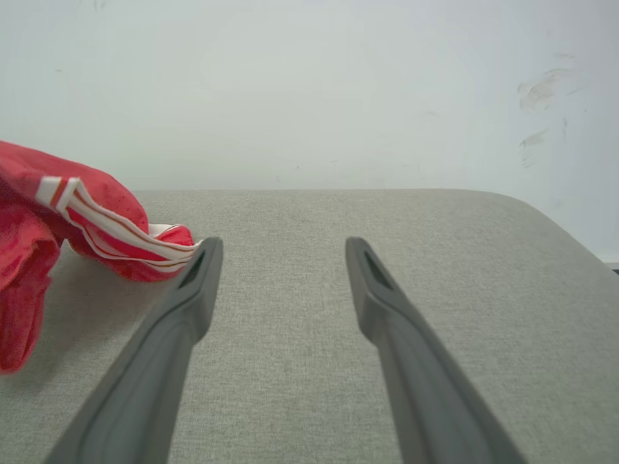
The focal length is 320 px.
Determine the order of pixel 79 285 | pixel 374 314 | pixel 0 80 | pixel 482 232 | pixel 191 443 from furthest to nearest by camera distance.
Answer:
pixel 0 80 → pixel 482 232 → pixel 79 285 → pixel 191 443 → pixel 374 314

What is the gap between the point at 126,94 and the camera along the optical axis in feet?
1.716

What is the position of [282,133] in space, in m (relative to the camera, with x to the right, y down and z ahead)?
(-0.051, -0.181, 0.576)

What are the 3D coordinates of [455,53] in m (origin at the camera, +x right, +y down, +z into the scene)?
(0.236, -0.290, 0.524)

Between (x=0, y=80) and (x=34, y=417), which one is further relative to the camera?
(x=0, y=80)

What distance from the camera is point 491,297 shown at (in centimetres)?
29.0

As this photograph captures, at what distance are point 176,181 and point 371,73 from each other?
16.18 inches

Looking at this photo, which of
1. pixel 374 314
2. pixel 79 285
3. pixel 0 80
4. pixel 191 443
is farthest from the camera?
pixel 0 80

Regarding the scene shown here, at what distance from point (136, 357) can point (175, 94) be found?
1.872 ft

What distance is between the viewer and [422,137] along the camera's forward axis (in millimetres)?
596

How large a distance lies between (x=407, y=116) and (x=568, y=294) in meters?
0.382

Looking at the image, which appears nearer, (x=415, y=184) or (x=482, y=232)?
(x=482, y=232)

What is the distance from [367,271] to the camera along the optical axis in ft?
0.303

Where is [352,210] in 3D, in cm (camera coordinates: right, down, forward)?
(5.4, -2.8, 41.1)

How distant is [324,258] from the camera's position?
0.321 metres

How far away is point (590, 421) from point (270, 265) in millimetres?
254

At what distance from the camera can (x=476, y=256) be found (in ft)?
1.112

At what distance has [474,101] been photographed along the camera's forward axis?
1.861 feet

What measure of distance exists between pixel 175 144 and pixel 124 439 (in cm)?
60.2

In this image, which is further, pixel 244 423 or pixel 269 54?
pixel 269 54

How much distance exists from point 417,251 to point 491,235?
0.103m

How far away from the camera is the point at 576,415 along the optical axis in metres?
0.210

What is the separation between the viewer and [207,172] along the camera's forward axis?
0.608 metres
